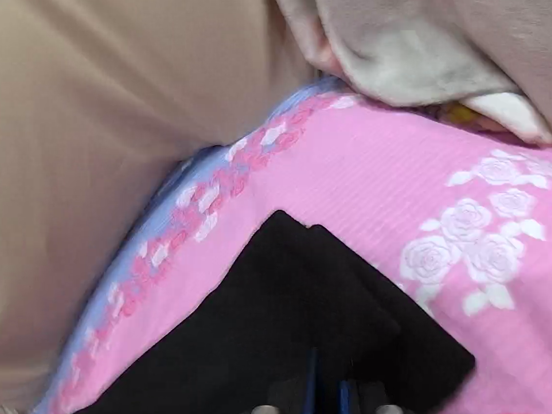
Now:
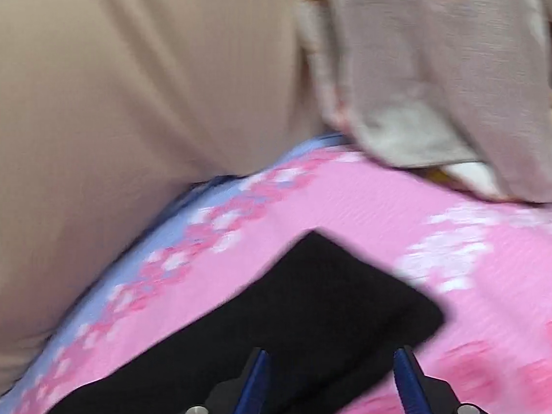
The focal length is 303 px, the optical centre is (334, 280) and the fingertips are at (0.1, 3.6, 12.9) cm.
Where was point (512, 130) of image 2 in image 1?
out of view
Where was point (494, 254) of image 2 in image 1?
[548, 238]
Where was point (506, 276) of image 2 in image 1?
out of view
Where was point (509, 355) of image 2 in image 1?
out of view
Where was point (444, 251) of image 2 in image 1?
[474, 234]
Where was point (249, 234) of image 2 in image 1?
[230, 215]
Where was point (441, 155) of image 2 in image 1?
[460, 85]
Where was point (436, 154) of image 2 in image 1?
[452, 85]
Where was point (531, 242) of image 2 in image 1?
out of view
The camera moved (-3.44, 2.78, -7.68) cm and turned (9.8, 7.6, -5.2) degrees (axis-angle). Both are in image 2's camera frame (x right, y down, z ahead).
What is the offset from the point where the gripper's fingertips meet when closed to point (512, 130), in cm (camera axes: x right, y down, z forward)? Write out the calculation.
Same point in image 1: out of view, so can't triangulate
Estimated depth ≈ 22.6 cm
Right of the camera ≈ 17.0 cm
Down from the camera ≈ -14.3 cm
From the fingertips = (right, down, depth) − fingertips = (17.0, -14.3, 22.6) − (0.1, 3.6, 12.9) = (16.9, -17.9, 9.7) cm
If I closed now, would that point be between the fingertips? no
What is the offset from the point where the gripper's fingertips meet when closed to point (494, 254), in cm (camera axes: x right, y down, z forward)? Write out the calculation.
Same point in image 1: (548, 238)
Lens distortion: large, but it mostly cancels out here
Without the rotation = (548, 238) rotated by (-9.8, -7.6, 5.2) degrees = (492, 308)
Disparity in y = 308 − 254 = 54 px
Pixels from centre = 308 − 280 = 28 px
Depth = (focal length × move down − pixels from centre × move ahead) / disparity = (303 × 2.78 − 28 × (-7.68)) / 54 = (842.34 − (-215.04)) / 54 = 1057.38 / 54 = 19.6 cm
Right of the camera ≈ 11.6 cm
Down from the camera ≈ -1.9 cm
From the fingertips = (right, down, depth) − fingertips = (11.6, -1.9, 19.6) − (0.1, 3.6, 12.9) = (11.5, -5.5, 6.7) cm
If I closed now, would that point be between the fingertips? no
